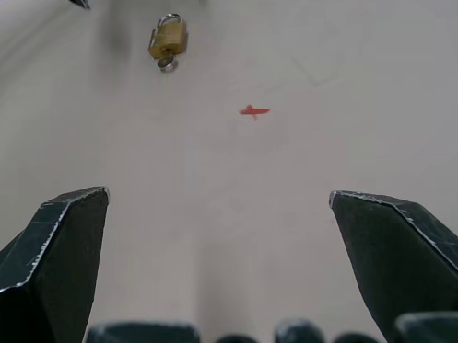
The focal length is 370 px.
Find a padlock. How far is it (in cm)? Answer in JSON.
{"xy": [169, 35], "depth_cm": 24.7}
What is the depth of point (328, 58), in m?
0.20
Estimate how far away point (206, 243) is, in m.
0.16
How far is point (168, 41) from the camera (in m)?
0.24
